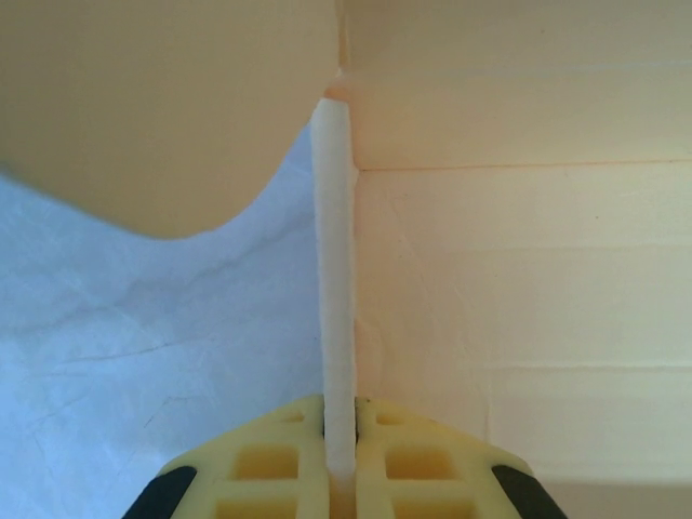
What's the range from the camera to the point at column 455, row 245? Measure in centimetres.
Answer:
about 10.4 cm
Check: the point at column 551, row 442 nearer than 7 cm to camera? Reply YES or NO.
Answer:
NO
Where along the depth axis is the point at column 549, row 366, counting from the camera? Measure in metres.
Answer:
about 0.102 m
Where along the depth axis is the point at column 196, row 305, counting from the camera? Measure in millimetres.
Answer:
about 114 mm
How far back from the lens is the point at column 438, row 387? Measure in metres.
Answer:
about 0.103 m
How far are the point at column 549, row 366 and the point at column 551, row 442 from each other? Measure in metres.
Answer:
about 0.019 m
